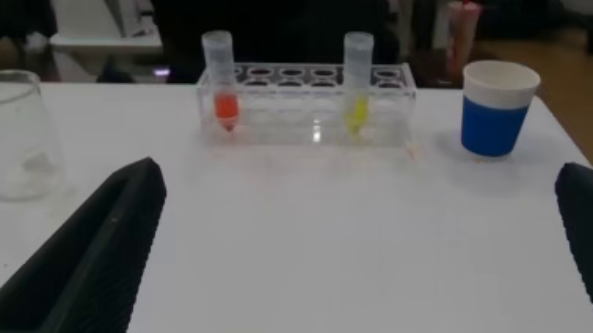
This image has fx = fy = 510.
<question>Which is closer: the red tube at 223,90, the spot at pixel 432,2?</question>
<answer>the red tube at 223,90</answer>
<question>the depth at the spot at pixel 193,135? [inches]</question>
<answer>24.6 in</answer>
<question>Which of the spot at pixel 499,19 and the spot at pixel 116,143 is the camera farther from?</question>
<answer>the spot at pixel 499,19</answer>
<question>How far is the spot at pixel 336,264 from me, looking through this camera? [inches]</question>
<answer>16.8 in</answer>
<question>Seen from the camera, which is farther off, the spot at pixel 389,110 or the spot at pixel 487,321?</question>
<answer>the spot at pixel 389,110</answer>
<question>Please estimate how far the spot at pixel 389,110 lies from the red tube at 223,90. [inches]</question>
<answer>7.4 in</answer>
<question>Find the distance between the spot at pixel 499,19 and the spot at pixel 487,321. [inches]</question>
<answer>119.8 in</answer>
